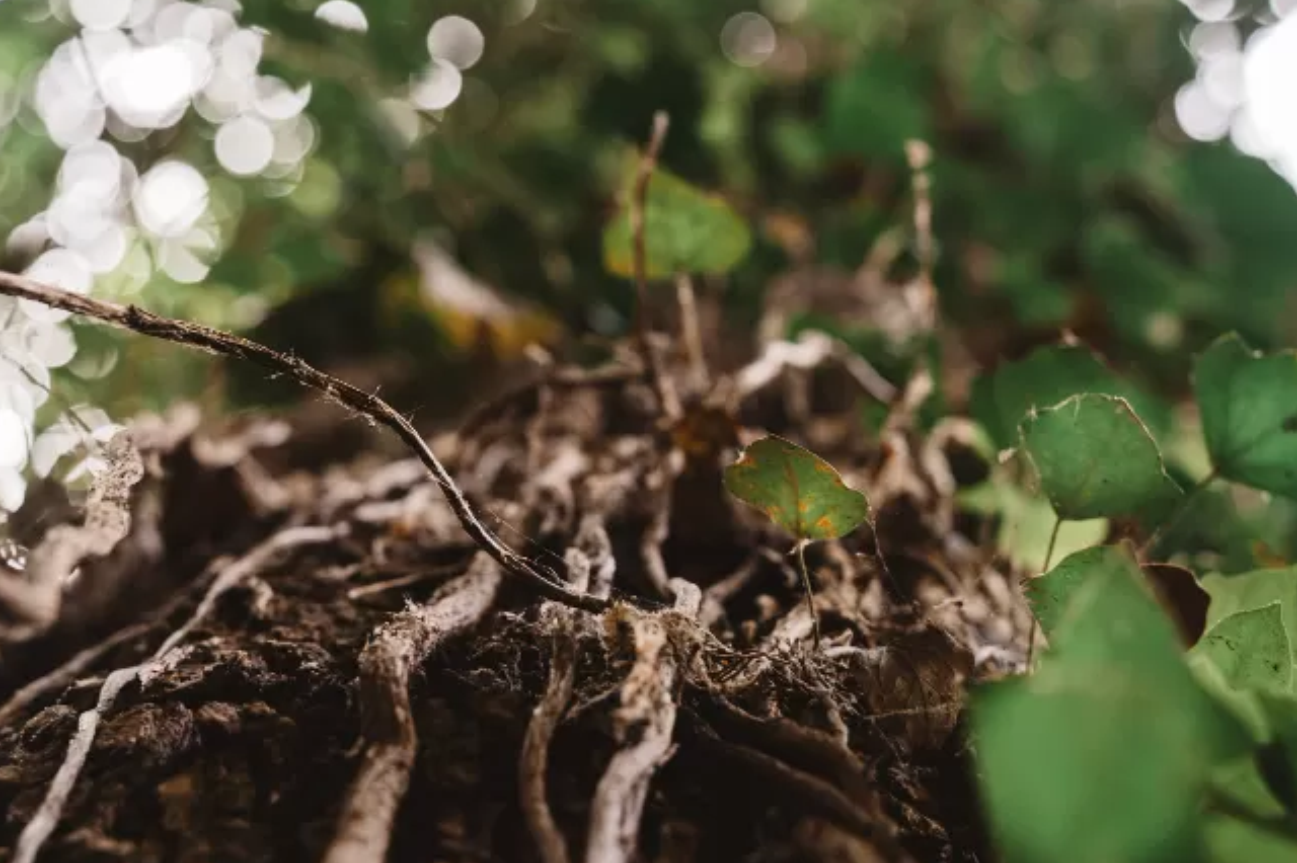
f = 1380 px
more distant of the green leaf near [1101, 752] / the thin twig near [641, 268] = thin twig
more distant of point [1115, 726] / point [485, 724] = point [485, 724]
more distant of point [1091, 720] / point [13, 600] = point [13, 600]
